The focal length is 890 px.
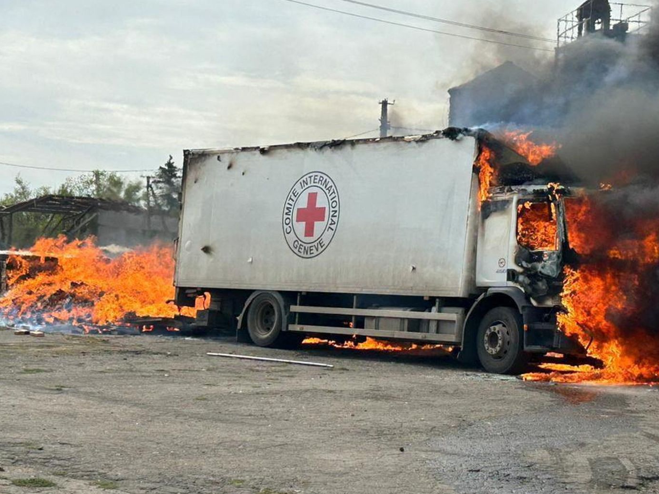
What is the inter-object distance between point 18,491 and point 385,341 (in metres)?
10.5

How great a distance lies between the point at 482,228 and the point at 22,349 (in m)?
7.62

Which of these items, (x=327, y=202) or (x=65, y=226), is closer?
(x=327, y=202)

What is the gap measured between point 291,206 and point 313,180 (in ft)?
2.29

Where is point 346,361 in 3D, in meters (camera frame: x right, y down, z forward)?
(0.29, 1.92, 14.88)

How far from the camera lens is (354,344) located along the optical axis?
55.5 feet

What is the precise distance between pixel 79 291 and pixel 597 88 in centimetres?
1246

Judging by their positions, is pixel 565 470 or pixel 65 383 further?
pixel 65 383

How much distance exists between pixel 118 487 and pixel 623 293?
28.0 feet

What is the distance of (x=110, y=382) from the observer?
10.5 meters

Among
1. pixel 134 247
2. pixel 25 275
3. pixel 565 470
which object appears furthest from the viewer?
pixel 134 247

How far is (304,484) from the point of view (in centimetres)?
563

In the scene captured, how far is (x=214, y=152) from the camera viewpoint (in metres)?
18.1

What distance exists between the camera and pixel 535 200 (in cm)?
1271

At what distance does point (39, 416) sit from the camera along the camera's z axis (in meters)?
7.74

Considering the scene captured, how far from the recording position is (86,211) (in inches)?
1569

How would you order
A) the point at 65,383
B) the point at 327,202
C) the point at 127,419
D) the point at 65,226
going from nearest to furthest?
the point at 127,419
the point at 65,383
the point at 327,202
the point at 65,226

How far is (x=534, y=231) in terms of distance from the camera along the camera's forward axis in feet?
41.6

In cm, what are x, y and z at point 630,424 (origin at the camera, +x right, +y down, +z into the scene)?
(283, 167, 823)

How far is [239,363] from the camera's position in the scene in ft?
45.0

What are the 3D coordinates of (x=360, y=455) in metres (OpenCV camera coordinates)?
(0.23, 1.55, 6.60)

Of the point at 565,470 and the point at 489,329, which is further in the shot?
the point at 489,329

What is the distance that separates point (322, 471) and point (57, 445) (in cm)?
199
